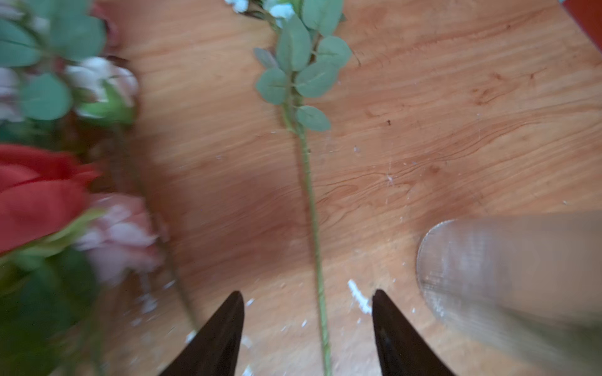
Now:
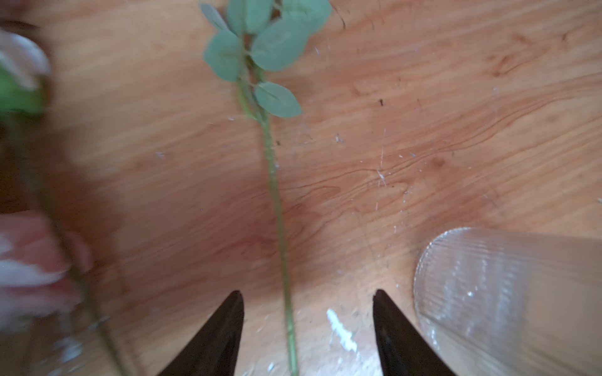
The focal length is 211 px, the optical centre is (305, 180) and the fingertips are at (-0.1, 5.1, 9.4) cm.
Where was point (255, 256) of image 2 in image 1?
[292, 237]
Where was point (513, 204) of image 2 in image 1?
[495, 203]
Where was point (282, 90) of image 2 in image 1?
[317, 111]
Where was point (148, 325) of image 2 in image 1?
[209, 286]
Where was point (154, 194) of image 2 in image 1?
[214, 187]
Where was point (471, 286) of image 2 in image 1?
[462, 264]
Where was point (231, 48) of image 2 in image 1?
[280, 81]
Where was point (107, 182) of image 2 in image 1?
[179, 177]
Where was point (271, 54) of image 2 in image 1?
[310, 85]
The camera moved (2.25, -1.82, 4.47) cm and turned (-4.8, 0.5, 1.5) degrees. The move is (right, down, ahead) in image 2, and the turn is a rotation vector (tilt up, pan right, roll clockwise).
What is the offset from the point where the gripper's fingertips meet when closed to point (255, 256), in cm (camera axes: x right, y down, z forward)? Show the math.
In image 1: (292, 237)
Lens distortion: small
Corrected for the turn = (292, 237) rotated by (4.8, -0.5, -1.5) degrees = (292, 219)
Disparity in x = 292 - 255 = 37 px
Pixels from centre = 292 - 305 = -13 px
Depth = (focal length · move right - pixels from centre · move ahead) / disparity = (211 · 2.25 - (-13) · 4.47) / 37 = (474.75 - (-58.11)) / 37 = 532.86 / 37 = 14.4 cm
Right of the camera ≈ -3.5 cm
Down from the camera ≈ 4.8 cm
Offset = (right, down, depth) - fingertips = (-3.5, 4.8, 14.4) - (-0.1, 5.1, 9.4) = (-3.4, -0.3, 5.0) cm
Between the fingers? no
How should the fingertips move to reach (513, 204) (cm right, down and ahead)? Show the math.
In image 1: (495, 203)
Lens distortion: small
Corrected for the turn = (495, 203) rotated by (4.8, -0.5, -1.5) degrees = (491, 180)
Disparity in y = 180 - 204 = -24 px
Pixels from centre = 180 - 180 = 0 px
Depth = (focal length · move down - pixels from centre · move ahead) / disparity = (211 · (-1.82) - 0 · 4.47) / (-24) = (-384.02 - 0) / (-24) = -384.02 / (-24) = 16.0 cm
Right of the camera = (x - centre x) · depth / focal length = (513 - 305) · 16.0 / 211 = 15.8 cm
Down from the camera = (y - centre y) · depth / focal length = (204 - 180) · 16.0 / 211 = 1.8 cm
Offset = (right, down, depth) - fingertips = (15.8, 1.8, 16.0) - (-0.1, 5.1, 9.4) = (15.9, -3.3, 6.6) cm
Between the fingers? no
